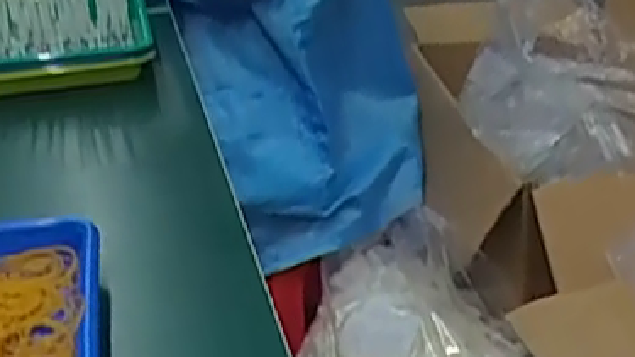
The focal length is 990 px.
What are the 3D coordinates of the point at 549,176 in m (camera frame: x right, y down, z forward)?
(0.300, -0.002, 1.295)

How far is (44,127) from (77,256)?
0.312 meters

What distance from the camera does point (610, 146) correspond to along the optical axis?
4.277 feet

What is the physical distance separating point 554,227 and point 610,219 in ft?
0.279

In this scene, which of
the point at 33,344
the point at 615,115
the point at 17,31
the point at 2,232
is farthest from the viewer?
the point at 615,115

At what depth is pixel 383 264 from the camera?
56.42 inches

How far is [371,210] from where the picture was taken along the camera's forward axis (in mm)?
1423

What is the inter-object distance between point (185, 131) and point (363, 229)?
0.567 meters

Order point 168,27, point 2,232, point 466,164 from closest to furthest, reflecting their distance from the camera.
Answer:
1. point 2,232
2. point 168,27
3. point 466,164

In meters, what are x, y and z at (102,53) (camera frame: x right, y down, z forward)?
(-0.213, -0.124, 0.983)

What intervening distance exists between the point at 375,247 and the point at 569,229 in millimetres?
324

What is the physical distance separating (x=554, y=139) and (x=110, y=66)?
0.590m

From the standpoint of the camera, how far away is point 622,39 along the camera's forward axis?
1318 mm

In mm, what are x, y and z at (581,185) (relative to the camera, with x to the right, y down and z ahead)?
(332, 9, 1258)

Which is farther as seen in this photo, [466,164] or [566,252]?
[466,164]

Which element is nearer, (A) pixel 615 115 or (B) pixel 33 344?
(B) pixel 33 344

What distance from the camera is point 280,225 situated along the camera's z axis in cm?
137.2

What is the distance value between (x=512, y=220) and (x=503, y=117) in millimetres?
206

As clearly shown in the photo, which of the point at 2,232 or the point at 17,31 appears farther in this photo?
the point at 17,31

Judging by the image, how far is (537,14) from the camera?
128.0 cm

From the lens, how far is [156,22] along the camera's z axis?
1.165 metres

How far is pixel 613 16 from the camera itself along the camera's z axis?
1.301m

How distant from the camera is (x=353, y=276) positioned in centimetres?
142.7
